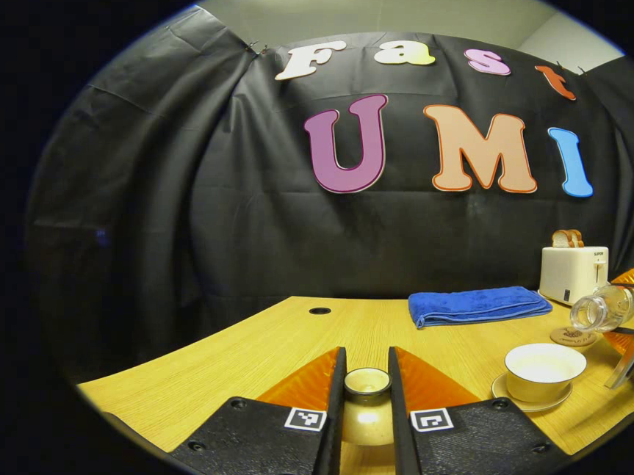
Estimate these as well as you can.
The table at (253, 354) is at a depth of 12 inches.
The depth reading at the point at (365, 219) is 25 inches.
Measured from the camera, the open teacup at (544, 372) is 3 inches away.
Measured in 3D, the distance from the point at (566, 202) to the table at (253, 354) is 36 inches.
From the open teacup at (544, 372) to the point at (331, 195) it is 26 inches.
